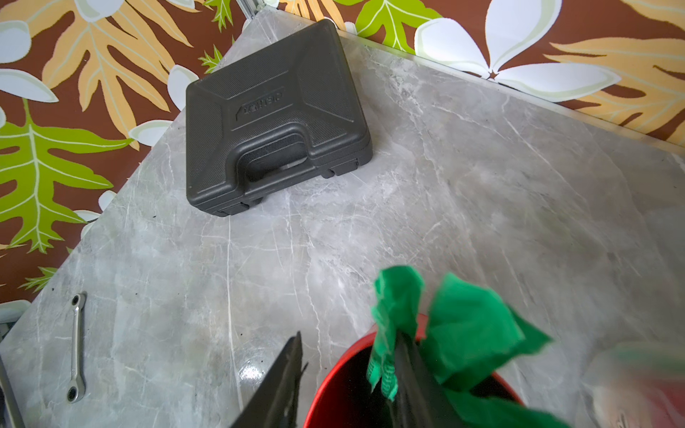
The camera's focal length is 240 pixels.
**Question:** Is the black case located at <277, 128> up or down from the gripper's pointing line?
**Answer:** up

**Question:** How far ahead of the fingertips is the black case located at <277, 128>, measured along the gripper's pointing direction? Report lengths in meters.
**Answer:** about 0.230m

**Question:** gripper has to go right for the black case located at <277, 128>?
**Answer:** no

